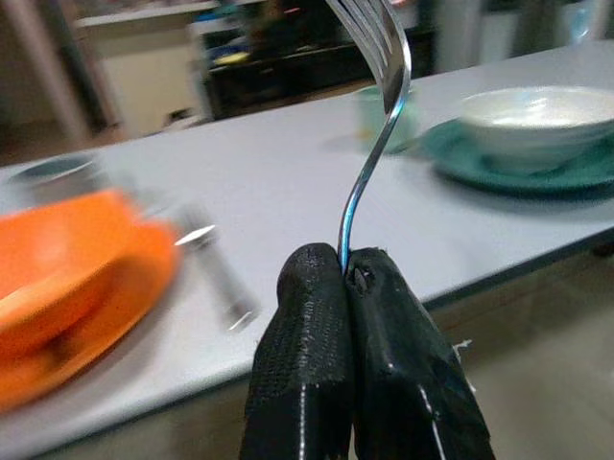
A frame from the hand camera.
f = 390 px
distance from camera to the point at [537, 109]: 41 cm
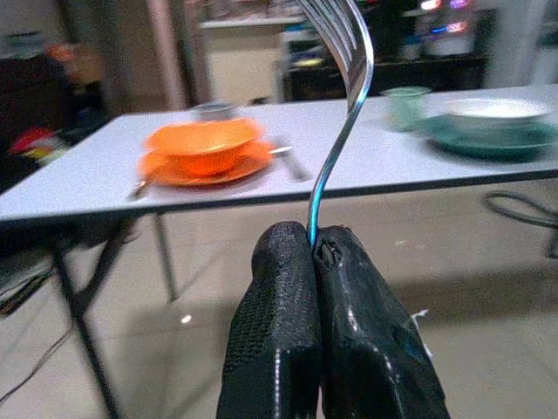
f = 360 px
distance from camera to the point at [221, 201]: 49 cm
